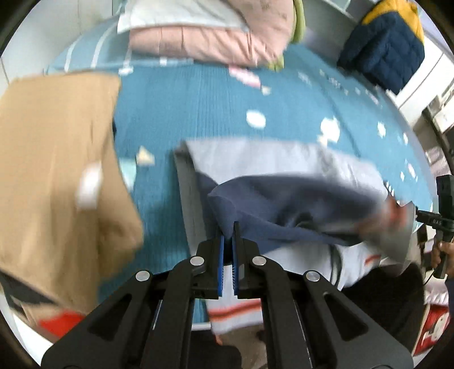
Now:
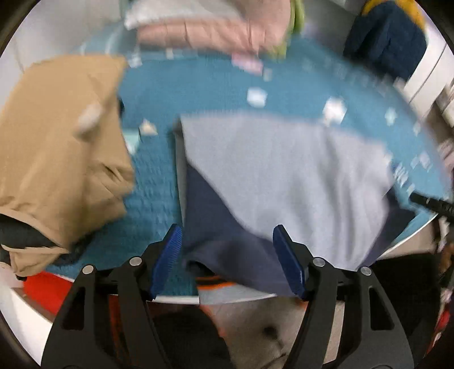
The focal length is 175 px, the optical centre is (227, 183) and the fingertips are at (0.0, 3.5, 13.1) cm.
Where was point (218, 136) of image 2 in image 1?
[223, 162]
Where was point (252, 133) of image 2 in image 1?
[255, 157]
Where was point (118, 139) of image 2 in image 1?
[119, 183]
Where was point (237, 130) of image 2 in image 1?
[241, 154]
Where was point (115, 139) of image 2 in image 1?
[116, 186]
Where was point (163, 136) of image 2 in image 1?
[162, 166]
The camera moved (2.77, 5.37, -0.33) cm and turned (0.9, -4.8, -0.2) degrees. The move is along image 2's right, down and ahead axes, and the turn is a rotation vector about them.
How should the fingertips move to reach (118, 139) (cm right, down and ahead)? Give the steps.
Same point in image 1: (119, 183)
Lens distortion: too large to triangulate
Depth by eye ~ 17.7 cm
Right of the camera ~ -13.2 cm
Down from the camera ~ -5.4 cm
From the fingertips = (right, down, depth) - fingertips = (-13.2, -5.4, 17.7) - (0.0, 3.5, 13.1) = (-13.2, -8.9, 4.6) cm
Would the fingertips close on that exact spot? no
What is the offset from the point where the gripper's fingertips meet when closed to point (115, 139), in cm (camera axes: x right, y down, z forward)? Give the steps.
Same point in image 1: (116, 186)
Lens distortion: too large to triangulate
Depth by eye ~ 17.0 cm
Right of the camera ~ -13.1 cm
Down from the camera ~ -5.2 cm
From the fingertips = (right, down, depth) - fingertips = (-13.1, -5.2, 17.0) - (0.0, 3.5, 13.1) = (-13.1, -8.7, 3.9) cm
Would the fingertips close on that exact spot? no
